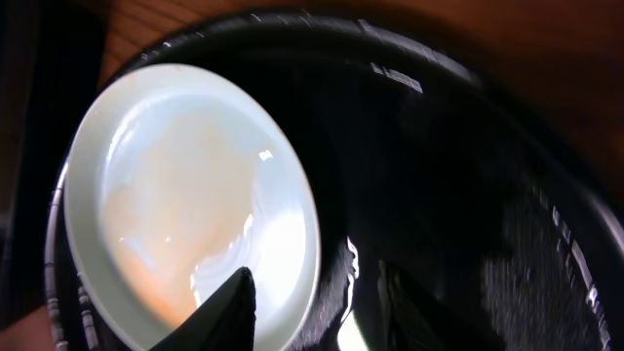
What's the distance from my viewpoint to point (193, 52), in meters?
0.179 m from the camera.
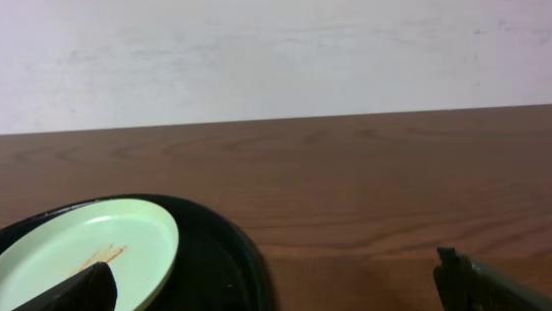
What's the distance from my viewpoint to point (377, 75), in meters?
0.583 m from the camera.
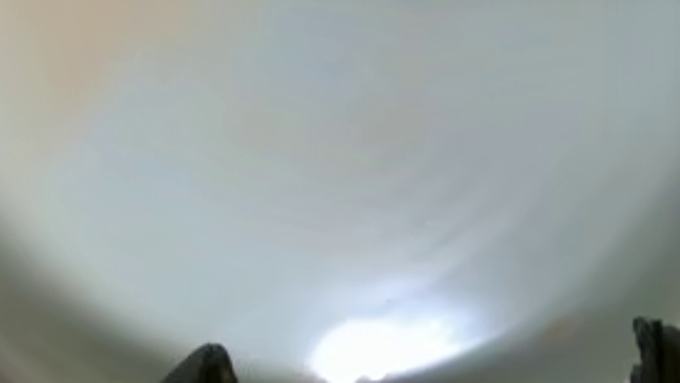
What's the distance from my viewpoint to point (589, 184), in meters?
0.168 m from the camera.
